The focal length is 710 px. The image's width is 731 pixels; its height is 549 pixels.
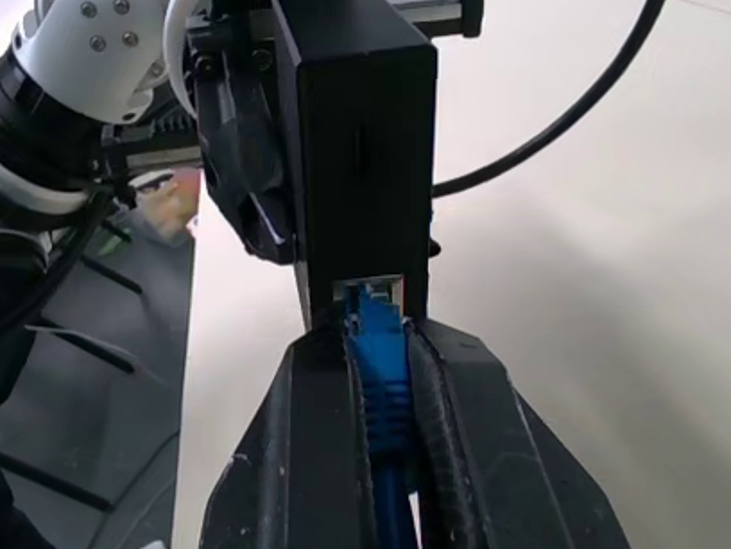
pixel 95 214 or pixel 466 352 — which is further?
pixel 95 214

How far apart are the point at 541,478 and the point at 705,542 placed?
17.8 centimetres

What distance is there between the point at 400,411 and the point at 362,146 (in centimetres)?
3.7

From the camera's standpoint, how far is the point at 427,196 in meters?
0.106

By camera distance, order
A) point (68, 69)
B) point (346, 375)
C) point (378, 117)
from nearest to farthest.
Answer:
point (346, 375)
point (378, 117)
point (68, 69)

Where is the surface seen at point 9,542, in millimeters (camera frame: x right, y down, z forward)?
(-539, 408, 1017)

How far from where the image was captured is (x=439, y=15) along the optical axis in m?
0.181

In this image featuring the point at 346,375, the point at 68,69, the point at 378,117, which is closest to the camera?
the point at 346,375

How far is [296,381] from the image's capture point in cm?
7.6

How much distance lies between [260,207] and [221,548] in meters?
0.064

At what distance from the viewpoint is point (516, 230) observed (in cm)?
35.8

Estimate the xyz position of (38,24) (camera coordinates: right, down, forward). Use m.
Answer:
(-0.116, -0.089, 0.240)

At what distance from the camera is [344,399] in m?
0.073

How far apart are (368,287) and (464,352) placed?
3.0 centimetres

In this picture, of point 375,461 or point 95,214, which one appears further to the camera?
point 95,214

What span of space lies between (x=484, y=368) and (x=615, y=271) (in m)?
0.248

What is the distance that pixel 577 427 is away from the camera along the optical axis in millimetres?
260

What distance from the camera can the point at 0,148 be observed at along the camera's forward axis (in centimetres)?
25.5

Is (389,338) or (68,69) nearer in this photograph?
(389,338)

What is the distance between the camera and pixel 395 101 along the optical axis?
0.097 meters

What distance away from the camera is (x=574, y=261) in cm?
32.5

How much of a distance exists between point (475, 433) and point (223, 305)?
15.12 inches

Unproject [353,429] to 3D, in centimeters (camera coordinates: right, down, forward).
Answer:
(-0.1, 1.5, 6.8)
